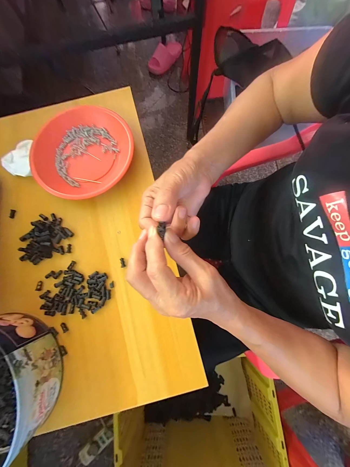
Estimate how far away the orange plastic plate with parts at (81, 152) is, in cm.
34.6
